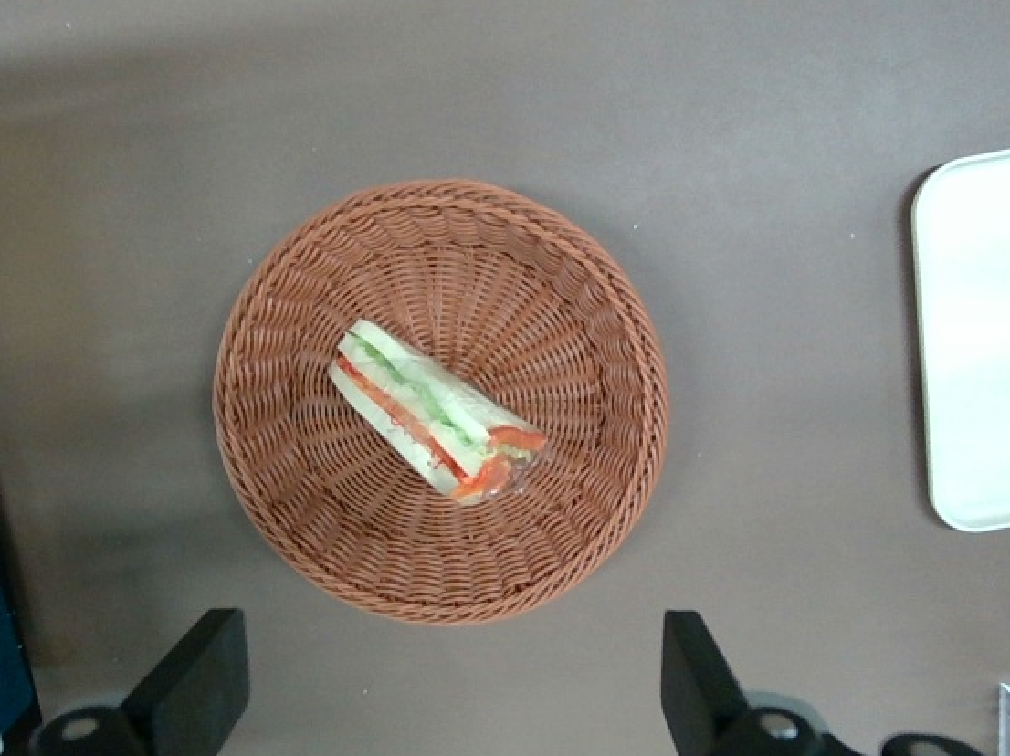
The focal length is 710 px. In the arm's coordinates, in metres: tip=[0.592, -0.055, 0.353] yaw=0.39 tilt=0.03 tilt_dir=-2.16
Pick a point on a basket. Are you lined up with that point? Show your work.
Basket: at (289, 515)
Going straight down, the gripper lands at: (503, 382)
Gap right in the picture ~ -0.149 m
Gap up in the picture ~ -0.088 m
Picture right, in the arm's axes = (cos(yaw), sin(yaw)) = (cos(0.39), sin(0.39)) = (0.925, 0.380)
Picture up, in the arm's axes = (-sin(yaw), cos(yaw)) = (-0.380, 0.925)
Move = gap right * picture right + gap up * picture up = -0.149 * (0.925, 0.380) + (-0.088) * (-0.380, 0.925) = (-0.104, -0.138) m
New position = tip + move = (0.592, -0.055) + (-0.104, -0.138) = (0.488, -0.193) m
Length of the move = sqrt((-0.104)**2 + (-0.138)**2) = 0.173 m
Lined up (within 0.02 m)? 0.173 >= 0.02, so no
